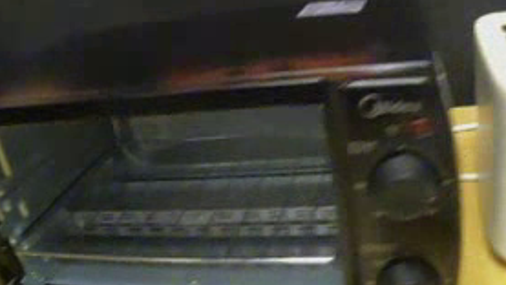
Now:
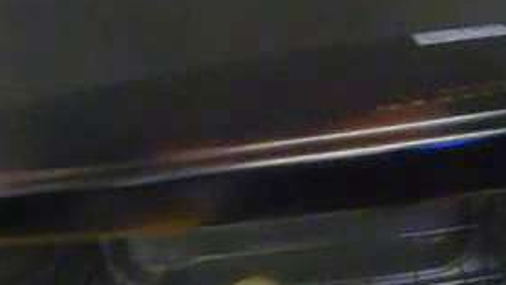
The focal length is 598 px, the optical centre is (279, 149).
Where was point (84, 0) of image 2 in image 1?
out of view
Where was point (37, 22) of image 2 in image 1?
out of view
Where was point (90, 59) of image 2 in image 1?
out of view
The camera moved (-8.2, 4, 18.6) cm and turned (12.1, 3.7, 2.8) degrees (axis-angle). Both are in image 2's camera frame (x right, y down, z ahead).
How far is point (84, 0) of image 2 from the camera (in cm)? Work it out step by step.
Match in image 1: out of view, so can't triangulate
Depth by eye ≈ 57.3 cm
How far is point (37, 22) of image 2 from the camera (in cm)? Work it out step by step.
Match in image 1: out of view, so can't triangulate
Depth by eye ≈ 58.8 cm
